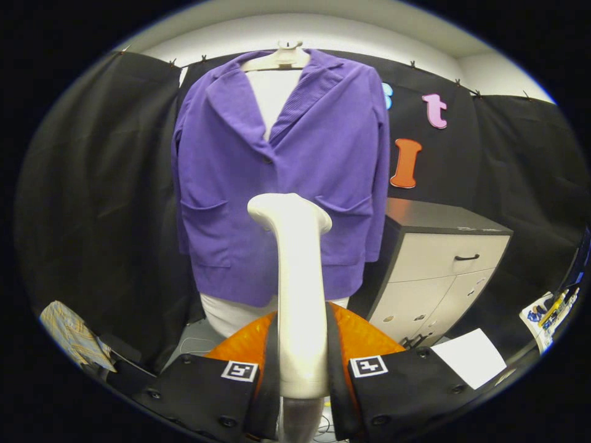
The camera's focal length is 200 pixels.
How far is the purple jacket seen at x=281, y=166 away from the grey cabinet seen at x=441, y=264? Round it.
50 cm.
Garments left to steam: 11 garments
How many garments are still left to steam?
11 garments
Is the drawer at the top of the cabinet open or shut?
The drawer is shut.
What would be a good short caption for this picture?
Gripper facing a purple jacket
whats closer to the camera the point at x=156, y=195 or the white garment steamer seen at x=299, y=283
The white garment steamer seen at x=299, y=283.
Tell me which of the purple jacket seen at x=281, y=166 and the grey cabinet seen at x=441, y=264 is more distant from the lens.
The grey cabinet.
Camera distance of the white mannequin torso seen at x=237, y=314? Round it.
44 cm.
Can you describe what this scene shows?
A gripper with orange-lined fingers holds a long white handheld object in front of a purple jacket displayed on a pale form. Black curtains hang behind it, with colourful letters on them. A cabinet with light doors and a dark top stands to the right.
